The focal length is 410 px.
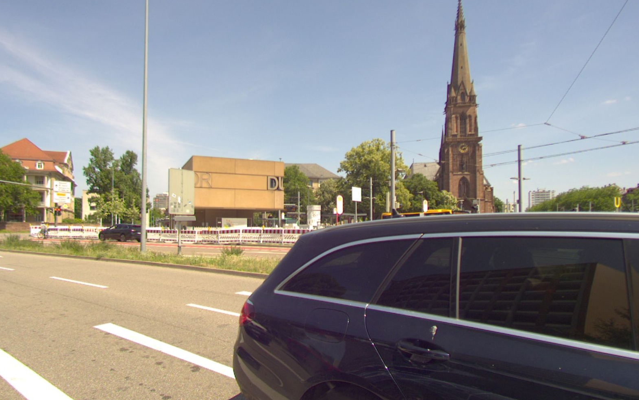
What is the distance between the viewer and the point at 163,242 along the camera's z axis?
109ft

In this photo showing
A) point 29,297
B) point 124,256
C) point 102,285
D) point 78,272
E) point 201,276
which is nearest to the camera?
point 29,297

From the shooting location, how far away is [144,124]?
51.6ft

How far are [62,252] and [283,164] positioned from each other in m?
25.8

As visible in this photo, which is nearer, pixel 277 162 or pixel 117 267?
pixel 117 267

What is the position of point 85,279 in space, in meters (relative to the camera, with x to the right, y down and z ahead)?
(-6.19, 2.01, 10.12)

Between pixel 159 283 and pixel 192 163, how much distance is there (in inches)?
1144

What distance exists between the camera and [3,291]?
8.30 metres

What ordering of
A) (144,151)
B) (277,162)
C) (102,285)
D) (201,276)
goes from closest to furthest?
1. (102,285)
2. (201,276)
3. (144,151)
4. (277,162)

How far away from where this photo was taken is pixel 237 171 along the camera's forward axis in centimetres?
3867

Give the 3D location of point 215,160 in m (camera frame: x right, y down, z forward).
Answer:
(-9.98, -3.68, 37.73)

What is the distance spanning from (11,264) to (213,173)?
24.0 metres

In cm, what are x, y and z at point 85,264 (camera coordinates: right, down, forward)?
(-844, 225, 1385)

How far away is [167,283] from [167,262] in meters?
3.54

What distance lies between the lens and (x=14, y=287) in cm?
880

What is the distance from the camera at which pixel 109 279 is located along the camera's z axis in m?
10.0

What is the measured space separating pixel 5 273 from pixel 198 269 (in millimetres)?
5922

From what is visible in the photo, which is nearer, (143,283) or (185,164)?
(143,283)

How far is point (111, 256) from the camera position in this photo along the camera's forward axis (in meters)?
14.6

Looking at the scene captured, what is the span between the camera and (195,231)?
124ft

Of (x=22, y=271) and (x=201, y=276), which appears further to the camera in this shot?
(x=22, y=271)

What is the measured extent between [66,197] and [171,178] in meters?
36.8

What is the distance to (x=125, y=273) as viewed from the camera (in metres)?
11.1
